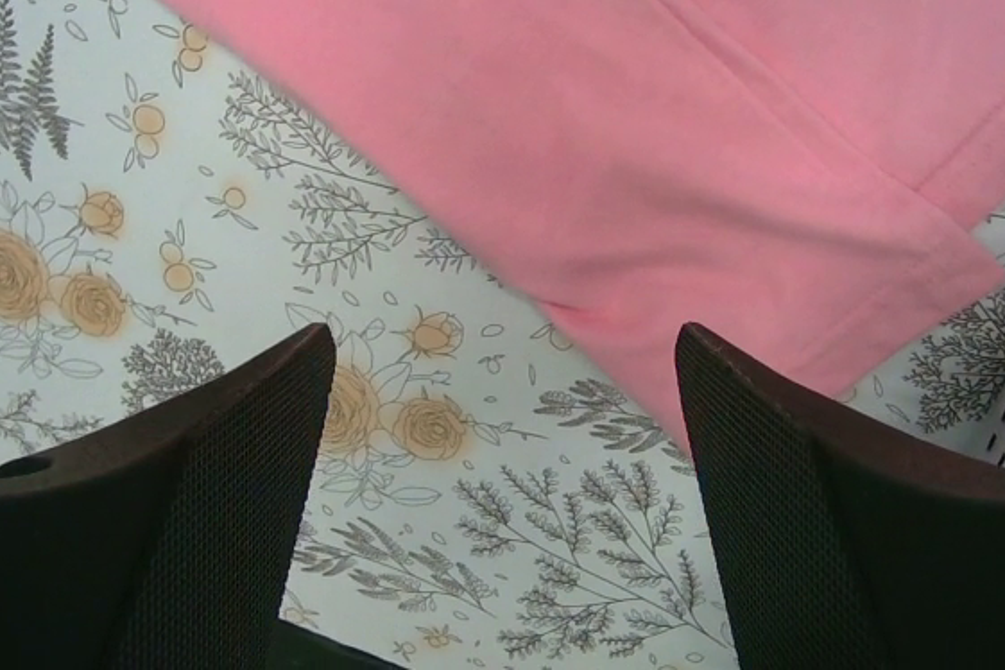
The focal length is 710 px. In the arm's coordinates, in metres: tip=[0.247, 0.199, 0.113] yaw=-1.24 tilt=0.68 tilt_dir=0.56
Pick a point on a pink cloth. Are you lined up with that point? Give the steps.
Pink cloth: at (713, 68)
Where the gripper would land, going straight down: (557, 244)
Offset right in the image ≈ 0.049 m
Offset up in the image ≈ 0.058 m
Image right, in the arm's axes = (cos(yaw), sin(yaw)) = (cos(-1.24), sin(-1.24)) = (0.325, -0.946)
Image up, in the arm's axes = (-sin(yaw), cos(yaw)) = (0.946, 0.325)
Move = offset right * image right + offset up * image up = 0.049 * (0.325, -0.946) + 0.058 * (0.946, 0.325) = (0.071, -0.028) m
Target = tip + move = (0.247, 0.199) + (0.071, -0.028) = (0.318, 0.171) m
Distance to move = sqrt(0.071^2 + (-0.028)^2) = 0.076 m
Lined up (within 0.02 m)? 0.076 >= 0.02, so no
